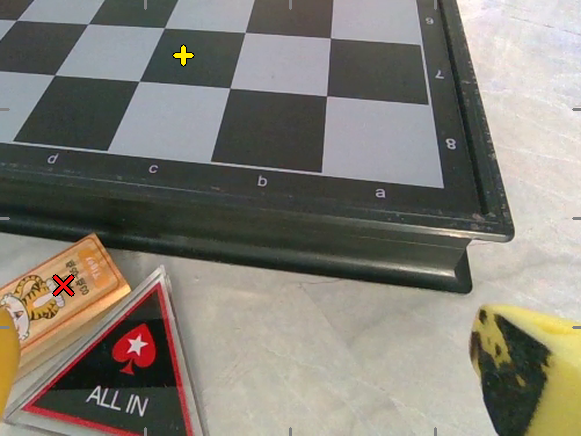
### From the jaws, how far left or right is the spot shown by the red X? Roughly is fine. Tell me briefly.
Best guess: 6 centimeters to the left.

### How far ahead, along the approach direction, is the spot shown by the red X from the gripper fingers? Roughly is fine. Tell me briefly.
About 6 centimeters.

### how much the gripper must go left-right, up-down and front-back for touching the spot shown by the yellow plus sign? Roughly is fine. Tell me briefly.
Should be 3 centimeters to the left, 2 centimeters up and 14 centimeters forward.

